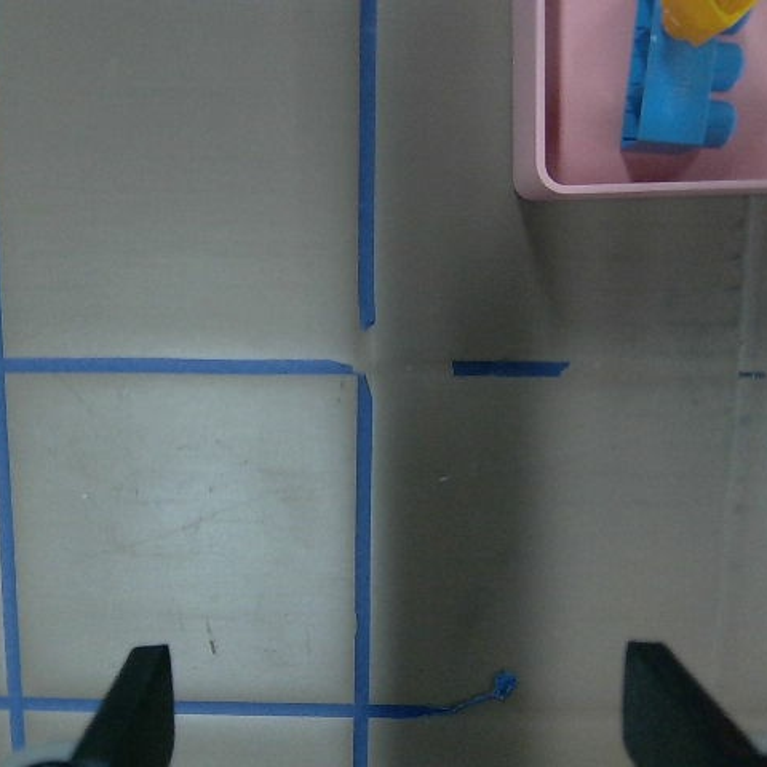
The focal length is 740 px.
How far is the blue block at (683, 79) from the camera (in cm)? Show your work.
Physical size ~ 5.7 cm
Endpoints: (630, 74), (732, 85)
Apparent size = sqrt((732 - 630)**2 + (85 - 74)**2) = 103 px
Depth = focal length * physical size / apparent size = 740 * 5.7 / 103 = 41.0 cm
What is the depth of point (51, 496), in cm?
49.5
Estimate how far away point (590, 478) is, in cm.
48.4
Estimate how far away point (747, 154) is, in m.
0.452
